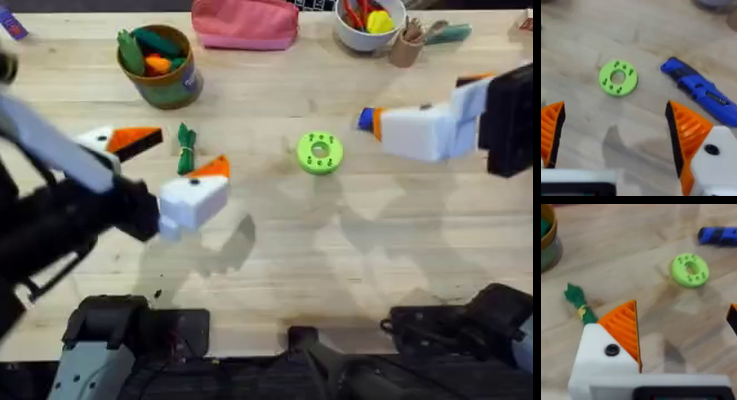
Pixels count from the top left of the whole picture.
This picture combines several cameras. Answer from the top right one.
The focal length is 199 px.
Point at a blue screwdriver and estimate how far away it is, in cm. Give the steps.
Location: (702, 92)
Edges: (699, 104), (715, 86)
Size in the image = sqrt((715 - 699)^2 + (104 - 86)^2) = 24 px
Actual size: about 5.0 cm
Distance from the camera = focal length * actual size / size in the image = 199 * 5.0 / 24 = 41.5 cm
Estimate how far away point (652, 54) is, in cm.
48.5
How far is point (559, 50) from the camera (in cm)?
51.1
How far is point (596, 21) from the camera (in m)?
0.521
